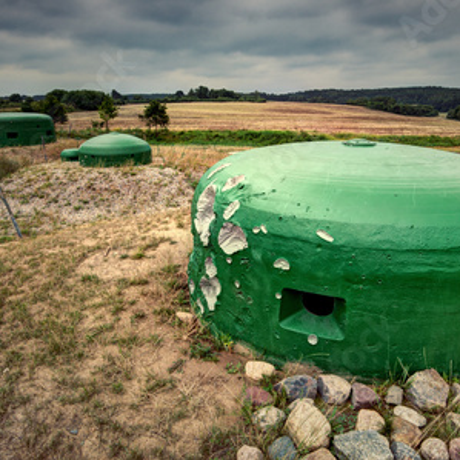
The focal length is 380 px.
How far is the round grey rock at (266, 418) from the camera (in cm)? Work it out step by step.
Edge pixels: (251, 417), (285, 417)
Real size ≈ 34.0 cm
Size in the image = 285 - 251 = 34 px
Distance = focal length · real size / size in the image = 380 · 34.0 / 34 = 380.0 cm
